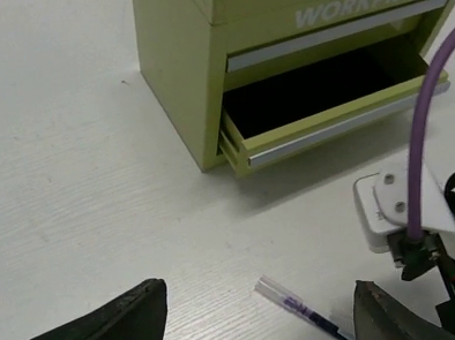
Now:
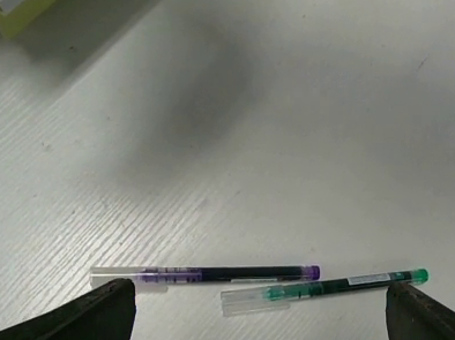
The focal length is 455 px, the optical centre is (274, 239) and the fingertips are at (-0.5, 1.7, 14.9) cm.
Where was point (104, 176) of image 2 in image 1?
[256, 276]
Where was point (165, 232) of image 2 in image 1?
[282, 326]
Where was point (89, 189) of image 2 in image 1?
[244, 280]
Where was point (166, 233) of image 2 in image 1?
[282, 328]
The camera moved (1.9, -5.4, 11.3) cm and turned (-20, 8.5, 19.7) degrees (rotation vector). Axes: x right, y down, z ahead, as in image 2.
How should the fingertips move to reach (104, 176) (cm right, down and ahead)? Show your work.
In image 1: (256, 276)
Lens distortion: small
Corrected for the turn = (256, 276) rotated by (20, -8.5, -19.7) degrees = (173, 133)
Disparity in x = 173 − 104 = 69 px
Pixels from centre = 173 − 274 = -101 px
Depth = (focal length × move right − pixels from centre × move ahead) ÷ disparity = (455 × 1.9 − (-101) × 11.3) ÷ 69 = (864.5 − (-1141.3)) ÷ 69 = 2005.8 ÷ 69 = 29.1 cm
Right of the camera = (x − centre x) × depth ÷ focal length = (104 − 274) × 29.1 ÷ 455 = -10.9 cm
Down from the camera = (y − centre y) × depth ÷ focal length = (176 − 239) × 29.1 ÷ 455 = -4.0 cm
Offset = (right, down, depth) − fingertips = (-10.9, -4.0, 29.1) − (-0.5, 1.7, 14.9) = (-10.4, -5.7, 14.2) cm
Would the fingertips close on that exact spot? no
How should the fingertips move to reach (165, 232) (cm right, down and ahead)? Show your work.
In image 1: (282, 326)
Lens distortion: small
Corrected for the turn = (282, 326) rotated by (20, -8.5, -19.7) degrees = (217, 172)
Disparity in y = 172 − 232 = -60 px
Pixels from centre = 172 − 239 = -67 px
Depth = (focal length × move down − pixels from centre × move ahead) ÷ disparity = (455 × (-5.4) − (-67) × 11.3) ÷ (-60) = (-2457 − (-757.1)) ÷ (-60) = -1699.9 ÷ (-60) = 28.3 cm
Right of the camera = (x − centre x) × depth ÷ focal length = (165 − 274) × 28.3 ÷ 455 = -6.8 cm
Down from the camera = (y − centre y) × depth ÷ focal length = (232 − 239) × 28.3 ÷ 455 = -0.4 cm
Offset = (right, down, depth) − fingertips = (-6.8, -0.4, 28.3) − (-0.5, 1.7, 14.9) = (-6.3, -2.1, 13.4) cm
Would the fingertips close on that exact spot? no
